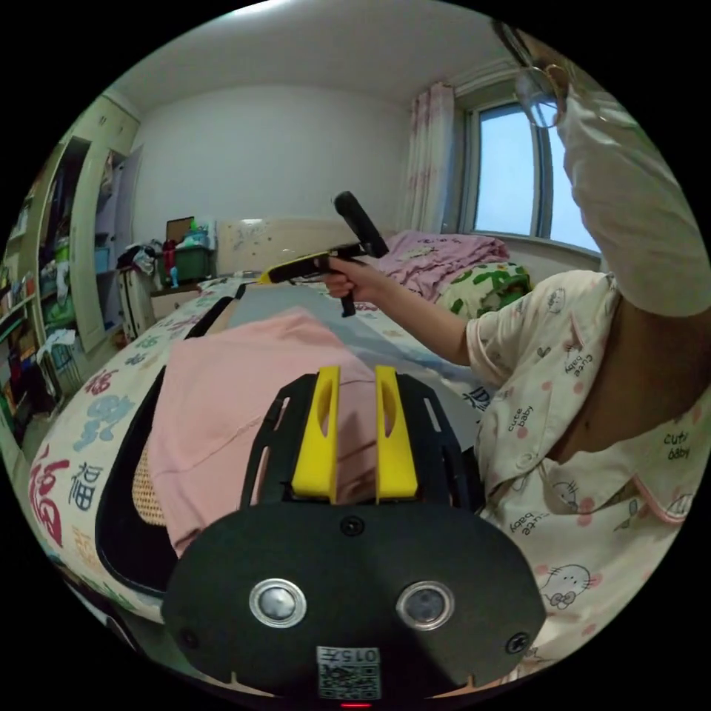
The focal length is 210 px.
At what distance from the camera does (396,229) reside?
2527 mm

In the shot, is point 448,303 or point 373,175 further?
point 373,175

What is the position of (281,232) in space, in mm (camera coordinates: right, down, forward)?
(-910, -1549, 2099)

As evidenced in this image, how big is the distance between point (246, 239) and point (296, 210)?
0.696 metres

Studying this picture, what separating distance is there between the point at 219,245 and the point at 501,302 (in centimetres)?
280.9

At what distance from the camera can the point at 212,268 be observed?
6.492 ft

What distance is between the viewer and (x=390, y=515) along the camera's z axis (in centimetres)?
4.8

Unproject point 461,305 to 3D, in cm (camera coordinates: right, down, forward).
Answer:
(51.3, -27.9, 92.8)

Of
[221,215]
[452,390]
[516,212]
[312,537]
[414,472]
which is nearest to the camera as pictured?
[312,537]

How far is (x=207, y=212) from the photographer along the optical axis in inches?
66.49

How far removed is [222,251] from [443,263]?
238.6 cm

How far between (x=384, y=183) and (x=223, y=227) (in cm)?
212.5

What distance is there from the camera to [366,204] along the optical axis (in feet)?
7.393

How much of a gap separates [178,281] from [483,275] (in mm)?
2660

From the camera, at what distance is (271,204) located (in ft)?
6.336

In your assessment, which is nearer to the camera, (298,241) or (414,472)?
(414,472)

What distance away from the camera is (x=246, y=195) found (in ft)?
5.838

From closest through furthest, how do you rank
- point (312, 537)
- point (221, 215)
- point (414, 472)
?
point (312, 537) → point (414, 472) → point (221, 215)

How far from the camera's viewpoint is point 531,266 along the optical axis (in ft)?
3.743

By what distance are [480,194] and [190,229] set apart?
3169mm

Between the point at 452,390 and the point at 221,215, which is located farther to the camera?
the point at 221,215

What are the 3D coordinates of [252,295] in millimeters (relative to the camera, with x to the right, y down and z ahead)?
(-704, -452, 1258)

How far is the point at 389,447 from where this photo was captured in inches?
2.95
